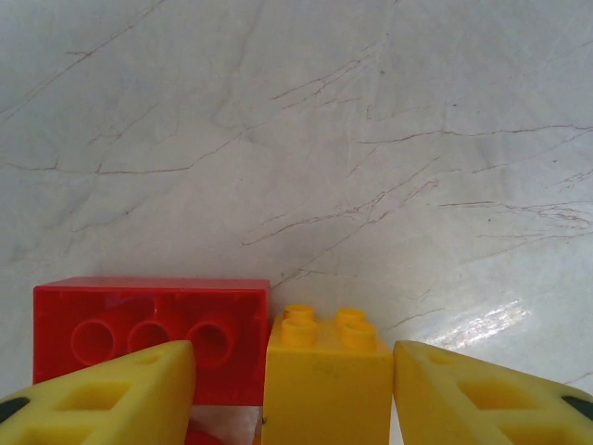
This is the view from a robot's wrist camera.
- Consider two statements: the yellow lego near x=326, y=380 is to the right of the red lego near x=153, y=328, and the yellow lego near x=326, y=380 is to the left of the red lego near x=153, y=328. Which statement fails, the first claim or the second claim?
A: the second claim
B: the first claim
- A
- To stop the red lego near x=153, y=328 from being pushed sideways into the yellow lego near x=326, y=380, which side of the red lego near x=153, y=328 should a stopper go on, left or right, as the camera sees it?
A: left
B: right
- B
